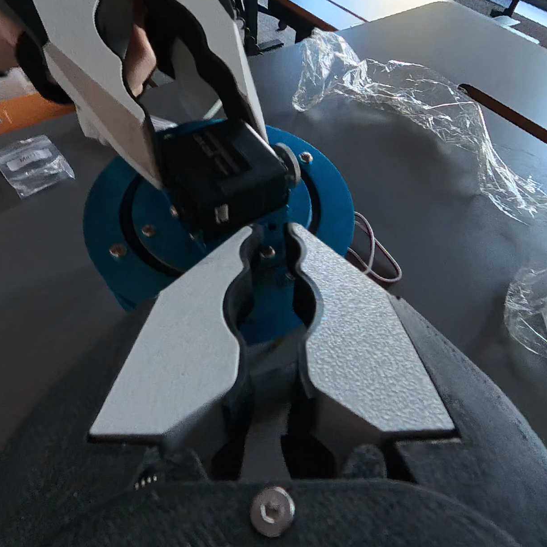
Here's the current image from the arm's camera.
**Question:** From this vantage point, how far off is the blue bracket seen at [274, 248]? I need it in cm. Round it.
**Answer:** 15 cm.

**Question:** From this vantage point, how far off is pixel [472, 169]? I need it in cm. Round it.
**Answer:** 30 cm.

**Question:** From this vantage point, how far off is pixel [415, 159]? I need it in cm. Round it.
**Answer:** 30 cm.

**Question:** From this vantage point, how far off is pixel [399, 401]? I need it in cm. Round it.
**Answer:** 7 cm.

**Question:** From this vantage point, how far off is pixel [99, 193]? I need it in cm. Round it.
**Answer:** 16 cm.

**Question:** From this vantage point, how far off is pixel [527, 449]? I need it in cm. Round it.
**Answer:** 6 cm.

